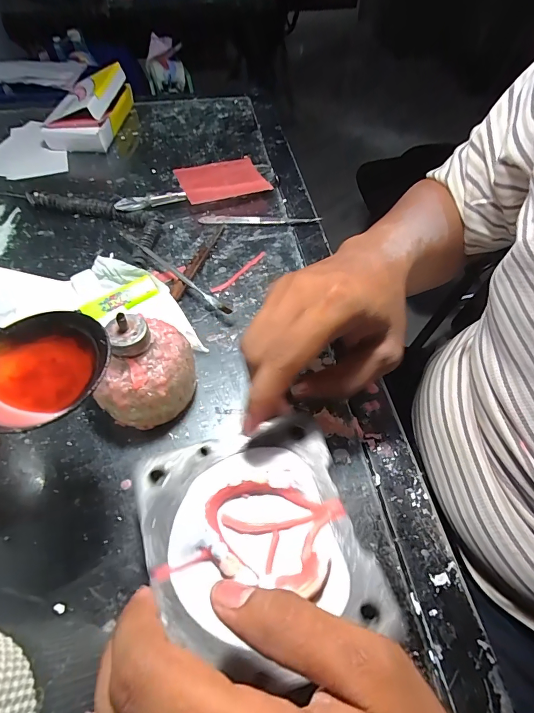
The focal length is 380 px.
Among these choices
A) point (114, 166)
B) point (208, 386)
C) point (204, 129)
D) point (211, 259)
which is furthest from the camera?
point (204, 129)

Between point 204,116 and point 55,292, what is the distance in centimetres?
40.6

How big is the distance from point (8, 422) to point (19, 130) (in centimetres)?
55.4

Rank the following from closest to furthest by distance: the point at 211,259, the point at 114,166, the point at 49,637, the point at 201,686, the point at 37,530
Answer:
the point at 201,686, the point at 49,637, the point at 37,530, the point at 211,259, the point at 114,166

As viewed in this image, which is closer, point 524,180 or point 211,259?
point 524,180

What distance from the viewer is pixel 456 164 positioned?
1.224 ft

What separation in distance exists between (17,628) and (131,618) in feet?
0.46

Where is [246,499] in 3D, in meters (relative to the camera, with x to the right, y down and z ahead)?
(-0.012, 0.083, 0.219)

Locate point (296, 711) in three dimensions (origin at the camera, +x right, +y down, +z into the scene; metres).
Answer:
(0.008, 0.101, 0.108)

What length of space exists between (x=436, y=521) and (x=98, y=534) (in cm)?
22.1

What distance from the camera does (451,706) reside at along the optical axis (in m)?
0.20

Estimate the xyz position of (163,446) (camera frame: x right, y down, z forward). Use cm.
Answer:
(-7.6, 6.6, 28.0)

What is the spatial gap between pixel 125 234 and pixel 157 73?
79.1 centimetres

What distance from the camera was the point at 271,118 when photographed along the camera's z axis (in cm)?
62.0

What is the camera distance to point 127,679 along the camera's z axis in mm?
111

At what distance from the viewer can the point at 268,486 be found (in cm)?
21.8

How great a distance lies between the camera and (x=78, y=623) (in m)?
0.22

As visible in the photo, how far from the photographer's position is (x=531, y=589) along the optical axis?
31.3 centimetres

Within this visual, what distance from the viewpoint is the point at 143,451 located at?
27.7cm

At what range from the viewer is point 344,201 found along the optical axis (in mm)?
1752

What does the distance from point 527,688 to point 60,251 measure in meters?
0.61

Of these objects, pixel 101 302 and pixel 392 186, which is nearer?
pixel 101 302
